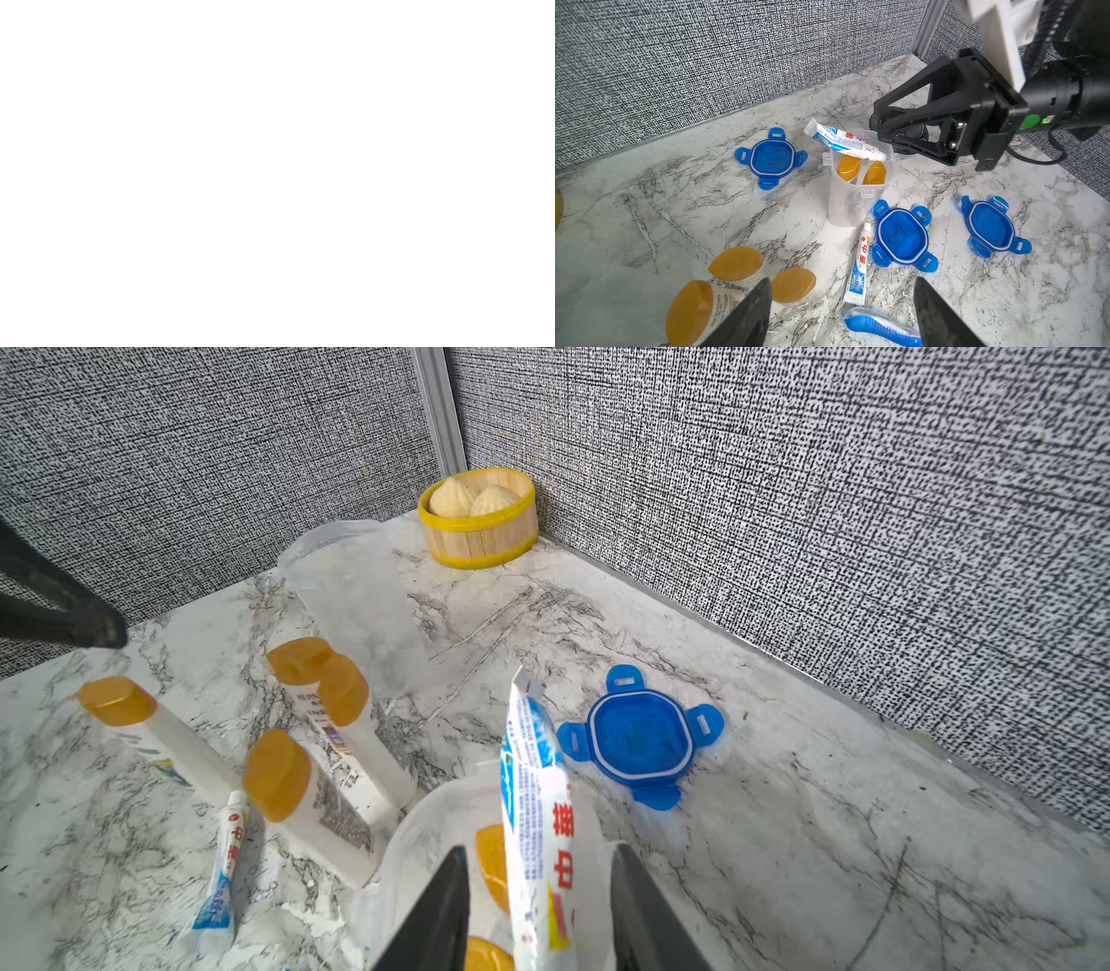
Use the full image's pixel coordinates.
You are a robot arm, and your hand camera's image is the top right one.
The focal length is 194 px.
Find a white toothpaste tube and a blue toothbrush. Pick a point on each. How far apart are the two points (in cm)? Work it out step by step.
White toothpaste tube: at (844, 141), depth ≈ 20.7 cm
Blue toothbrush: at (879, 327), depth ≈ 24.0 cm
Gap across the image ≈ 21.4 cm
Depth gap = 24.0 - 20.7 = 3.3 cm
Distance = √(gap across the image² + depth gap²) = √(21.4² + 3.3²) = 21.7 cm
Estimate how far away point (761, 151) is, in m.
0.356
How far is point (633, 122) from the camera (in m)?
0.338
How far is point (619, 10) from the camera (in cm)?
26.0
